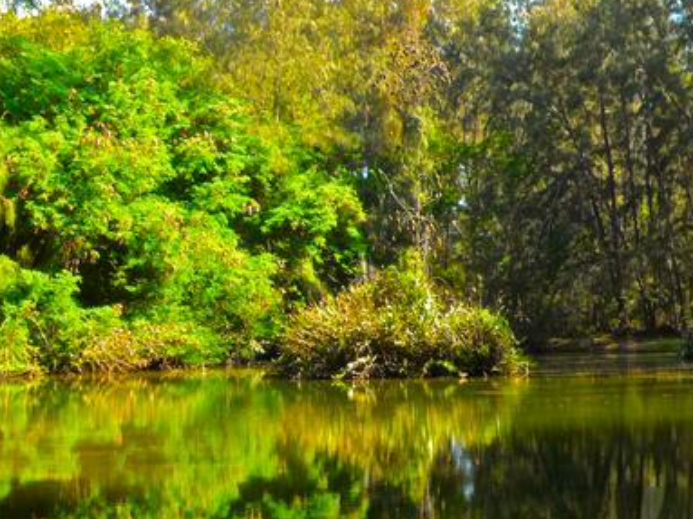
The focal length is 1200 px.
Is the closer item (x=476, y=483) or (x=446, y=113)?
(x=476, y=483)

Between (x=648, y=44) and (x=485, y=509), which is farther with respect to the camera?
(x=648, y=44)

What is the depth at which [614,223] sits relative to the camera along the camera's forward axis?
4491cm

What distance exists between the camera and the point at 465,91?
1980 inches

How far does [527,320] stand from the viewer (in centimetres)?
4185

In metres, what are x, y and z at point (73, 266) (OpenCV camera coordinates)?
(-7.26, 0.19, 32.47)

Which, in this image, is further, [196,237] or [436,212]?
[436,212]

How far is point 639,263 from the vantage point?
43.7 metres

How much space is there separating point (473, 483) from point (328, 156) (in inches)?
1338

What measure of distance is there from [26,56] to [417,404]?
1128 cm

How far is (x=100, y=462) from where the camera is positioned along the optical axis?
1253 cm

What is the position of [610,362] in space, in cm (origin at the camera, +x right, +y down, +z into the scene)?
(698, 273, 3127)

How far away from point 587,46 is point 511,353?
21101 mm

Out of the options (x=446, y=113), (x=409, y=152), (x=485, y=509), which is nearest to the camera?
(x=485, y=509)

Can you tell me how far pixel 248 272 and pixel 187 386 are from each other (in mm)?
9544

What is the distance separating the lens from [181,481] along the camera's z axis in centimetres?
1090

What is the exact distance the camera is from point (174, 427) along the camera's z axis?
16.0 metres

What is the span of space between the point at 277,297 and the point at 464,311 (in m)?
11.2

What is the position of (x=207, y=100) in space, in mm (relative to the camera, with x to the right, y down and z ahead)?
(-4368, -5009, 37920)

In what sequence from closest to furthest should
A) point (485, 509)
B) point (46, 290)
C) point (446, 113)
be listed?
point (485, 509) < point (46, 290) < point (446, 113)

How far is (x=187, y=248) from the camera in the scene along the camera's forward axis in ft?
109

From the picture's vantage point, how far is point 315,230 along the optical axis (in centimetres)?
3872

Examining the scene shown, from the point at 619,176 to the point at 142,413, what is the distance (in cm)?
3571
